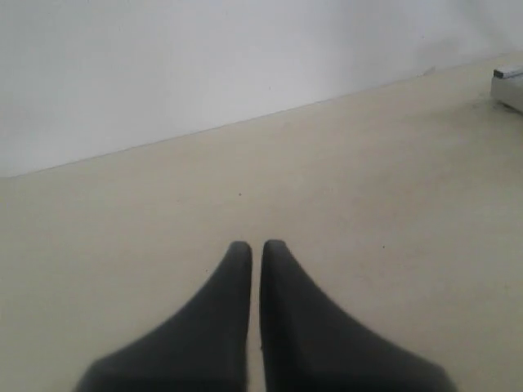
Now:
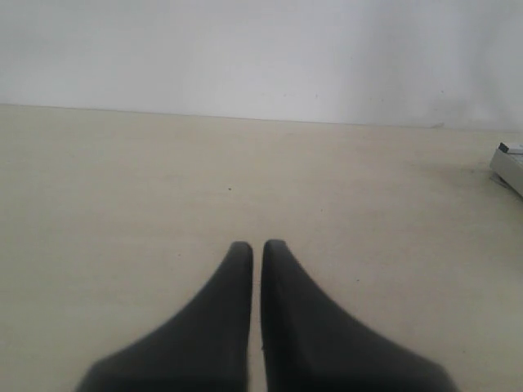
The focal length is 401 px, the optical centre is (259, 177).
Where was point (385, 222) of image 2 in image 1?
[396, 183]
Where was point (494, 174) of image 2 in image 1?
[497, 102]
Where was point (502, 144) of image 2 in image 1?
[495, 71]
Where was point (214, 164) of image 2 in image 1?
[220, 174]
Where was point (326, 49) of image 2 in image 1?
[296, 31]
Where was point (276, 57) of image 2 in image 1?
[251, 54]
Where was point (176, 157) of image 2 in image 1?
[183, 177]
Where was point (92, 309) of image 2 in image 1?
hidden
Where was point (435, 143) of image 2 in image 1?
[432, 89]
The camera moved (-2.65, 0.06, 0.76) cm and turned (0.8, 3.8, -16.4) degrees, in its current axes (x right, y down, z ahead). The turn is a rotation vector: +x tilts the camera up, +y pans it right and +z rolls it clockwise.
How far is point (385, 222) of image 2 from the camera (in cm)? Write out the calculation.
In image 1: (396, 183)
Lens distortion: small
Corrected for the turn = (396, 183) rotated by (-0.8, -3.8, 16.4) degrees = (360, 222)
Disparity in x = 360 - 385 = -25 px
Pixels from centre = 360 - 259 = 101 px
Depth = (focal length * move right - pixels from centre * move ahead) / disparity = (401 * (-2.65) - 101 * 0.76) / (-25) = (-1062.65 - 76.76) / (-25) = -1139.41 / (-25) = 45.6 cm
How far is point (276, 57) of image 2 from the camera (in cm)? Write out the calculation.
In image 1: (251, 54)
Lens distortion: small
Corrected for the turn = (251, 54) rotated by (-0.8, -3.8, 16.4) degrees = (259, 59)
Disparity in x = 259 - 276 = -17 px
Pixels from centre = 259 - 259 = 0 px
Depth = (focal length * move right - pixels from centre * move ahead) / disparity = (401 * (-2.65) - 0 * 0.76) / (-17) = (-1062.65 - 0) / (-17) = -1062.65 / (-17) = 62.5 cm
